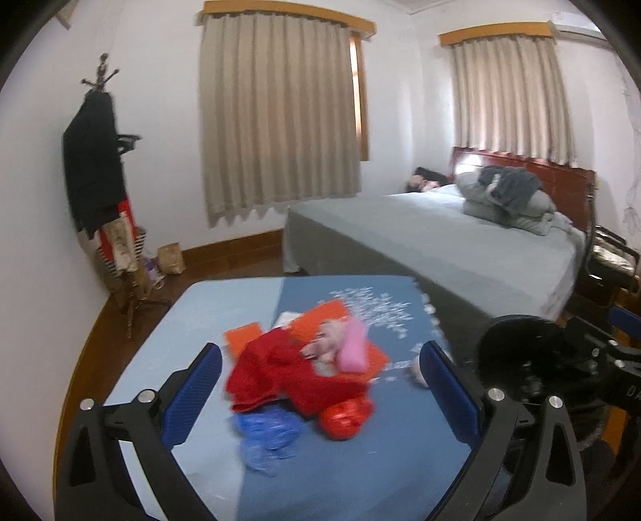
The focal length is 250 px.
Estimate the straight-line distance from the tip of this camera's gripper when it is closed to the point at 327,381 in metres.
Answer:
0.154

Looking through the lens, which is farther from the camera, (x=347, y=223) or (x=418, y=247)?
(x=347, y=223)

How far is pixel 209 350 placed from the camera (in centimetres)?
9.9

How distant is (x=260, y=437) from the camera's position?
0.709ft

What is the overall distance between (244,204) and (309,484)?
213.2 cm

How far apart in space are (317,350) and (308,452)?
0.445 ft

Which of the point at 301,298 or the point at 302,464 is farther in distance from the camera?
the point at 301,298

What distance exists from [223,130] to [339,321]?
2.022 meters

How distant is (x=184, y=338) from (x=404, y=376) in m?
0.404

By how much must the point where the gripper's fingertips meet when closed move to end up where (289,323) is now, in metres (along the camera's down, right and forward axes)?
(0.044, -0.048, 0.247)

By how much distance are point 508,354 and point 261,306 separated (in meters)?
0.539

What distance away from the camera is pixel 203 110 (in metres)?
1.561

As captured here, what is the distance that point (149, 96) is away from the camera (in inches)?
50.40

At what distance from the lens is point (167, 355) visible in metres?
0.371

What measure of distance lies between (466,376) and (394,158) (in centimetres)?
307.7

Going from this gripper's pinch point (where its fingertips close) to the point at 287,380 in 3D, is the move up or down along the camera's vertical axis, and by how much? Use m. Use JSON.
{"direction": "down", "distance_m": 0.089}

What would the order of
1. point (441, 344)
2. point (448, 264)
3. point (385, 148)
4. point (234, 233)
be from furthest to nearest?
point (385, 148) > point (234, 233) > point (448, 264) > point (441, 344)

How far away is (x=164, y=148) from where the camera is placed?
5.138 ft

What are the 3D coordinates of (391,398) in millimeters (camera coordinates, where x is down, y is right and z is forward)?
(172, 97, 296)

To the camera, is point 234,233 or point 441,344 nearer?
point 441,344

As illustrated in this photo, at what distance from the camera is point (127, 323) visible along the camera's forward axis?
1.232 metres

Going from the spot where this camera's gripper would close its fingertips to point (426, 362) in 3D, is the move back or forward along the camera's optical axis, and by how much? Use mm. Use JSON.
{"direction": "back", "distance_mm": 30}

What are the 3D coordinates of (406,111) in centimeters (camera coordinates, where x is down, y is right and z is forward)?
(-204.2, 107.6, 247.3)

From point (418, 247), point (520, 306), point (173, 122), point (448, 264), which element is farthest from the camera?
point (173, 122)

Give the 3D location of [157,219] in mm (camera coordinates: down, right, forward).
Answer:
(-474, -1433, 1771)

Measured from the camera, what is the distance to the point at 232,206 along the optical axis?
6.503ft

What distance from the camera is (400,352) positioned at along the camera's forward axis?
0.376 meters
